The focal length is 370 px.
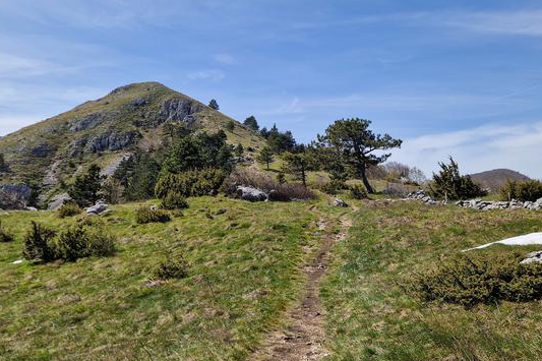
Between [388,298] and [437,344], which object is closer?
[437,344]

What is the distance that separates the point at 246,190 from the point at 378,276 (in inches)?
1382

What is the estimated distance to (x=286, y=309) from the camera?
15.4 meters

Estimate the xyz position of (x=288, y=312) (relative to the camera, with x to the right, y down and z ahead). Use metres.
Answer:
(0.72, 5.37, 15.13)

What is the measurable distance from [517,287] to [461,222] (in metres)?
13.0

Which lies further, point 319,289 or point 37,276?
point 37,276

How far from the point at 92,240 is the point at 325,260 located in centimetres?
1791

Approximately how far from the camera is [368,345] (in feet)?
34.8

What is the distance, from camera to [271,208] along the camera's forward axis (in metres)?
42.3

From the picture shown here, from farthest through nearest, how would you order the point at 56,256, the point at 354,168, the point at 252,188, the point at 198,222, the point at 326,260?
1. the point at 354,168
2. the point at 252,188
3. the point at 198,222
4. the point at 56,256
5. the point at 326,260

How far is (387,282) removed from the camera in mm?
16159

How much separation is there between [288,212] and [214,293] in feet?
71.6

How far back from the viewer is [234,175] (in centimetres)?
6367

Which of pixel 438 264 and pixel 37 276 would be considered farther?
pixel 37 276

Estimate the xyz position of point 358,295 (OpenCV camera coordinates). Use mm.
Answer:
(3689, 4839, 15520)

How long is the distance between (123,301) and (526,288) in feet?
56.8

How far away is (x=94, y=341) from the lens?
580 inches

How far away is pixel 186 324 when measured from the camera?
14.8 meters

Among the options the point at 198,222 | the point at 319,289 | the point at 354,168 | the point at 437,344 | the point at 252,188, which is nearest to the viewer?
the point at 437,344

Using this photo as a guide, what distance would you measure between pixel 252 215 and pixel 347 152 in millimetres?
34340

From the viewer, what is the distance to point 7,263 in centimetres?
2874

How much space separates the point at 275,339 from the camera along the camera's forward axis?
12552 millimetres

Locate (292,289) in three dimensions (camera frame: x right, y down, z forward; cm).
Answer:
(105, 526, 1800)
